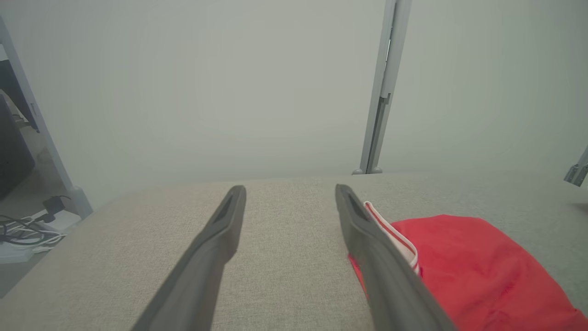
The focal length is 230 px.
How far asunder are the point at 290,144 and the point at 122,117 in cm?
50.4

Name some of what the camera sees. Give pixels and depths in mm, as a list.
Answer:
- red garment (473,271): 230 mm

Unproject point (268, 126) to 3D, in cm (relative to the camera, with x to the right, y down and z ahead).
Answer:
(-8.4, -15.3, 70.9)

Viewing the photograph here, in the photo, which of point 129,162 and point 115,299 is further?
point 129,162

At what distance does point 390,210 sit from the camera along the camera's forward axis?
37.2 centimetres

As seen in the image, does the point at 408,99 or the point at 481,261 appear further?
the point at 408,99

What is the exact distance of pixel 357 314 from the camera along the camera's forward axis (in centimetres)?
22.4

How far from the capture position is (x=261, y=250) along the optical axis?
29.4cm

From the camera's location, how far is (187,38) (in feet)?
1.884

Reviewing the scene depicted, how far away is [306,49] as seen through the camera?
2.045 feet

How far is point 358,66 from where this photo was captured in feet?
2.172

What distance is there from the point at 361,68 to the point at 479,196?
46.1cm

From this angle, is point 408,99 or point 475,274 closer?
point 475,274

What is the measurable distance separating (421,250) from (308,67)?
567 mm

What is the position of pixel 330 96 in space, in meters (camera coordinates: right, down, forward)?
(0.109, -0.241, 0.692)

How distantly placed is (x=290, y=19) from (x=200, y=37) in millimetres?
242

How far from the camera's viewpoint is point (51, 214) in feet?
3.267

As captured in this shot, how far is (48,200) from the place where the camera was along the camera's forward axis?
0.976 meters
